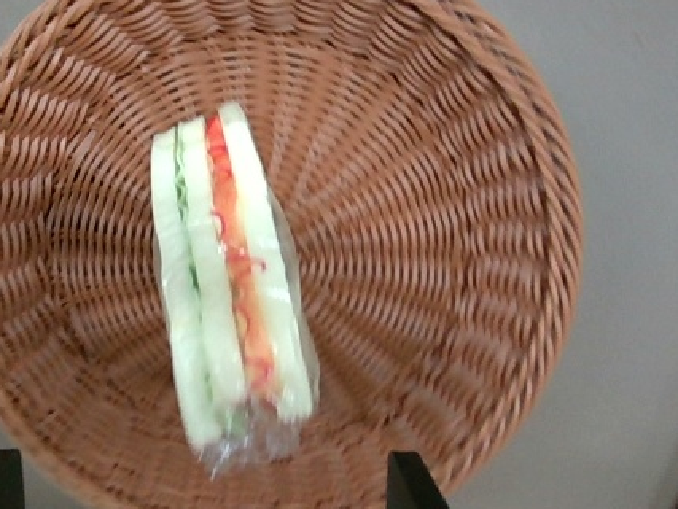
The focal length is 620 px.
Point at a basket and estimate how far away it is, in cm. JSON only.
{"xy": [459, 271], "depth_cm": 32.1}
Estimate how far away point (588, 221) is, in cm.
33.3
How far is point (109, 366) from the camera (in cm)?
33.8
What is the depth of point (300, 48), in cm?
30.1
